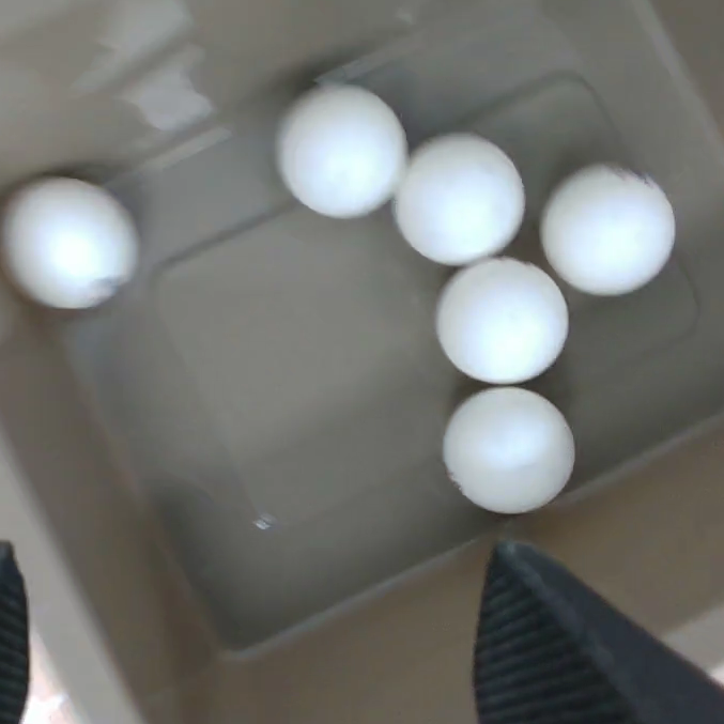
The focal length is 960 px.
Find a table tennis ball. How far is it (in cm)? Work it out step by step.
Pixel: (609, 212)
Edge pixels: (546, 211), (670, 252)
Size in pixels = √((670 − 546)² + (252 − 211)²) = 131 px
Physical size ≈ 4.0 cm
Distance = focal length × physical size / size in pixels = 960 × 4.0 / 131 = 29.3 cm
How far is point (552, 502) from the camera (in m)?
0.339
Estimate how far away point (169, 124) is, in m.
0.318
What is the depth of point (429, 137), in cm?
34.0
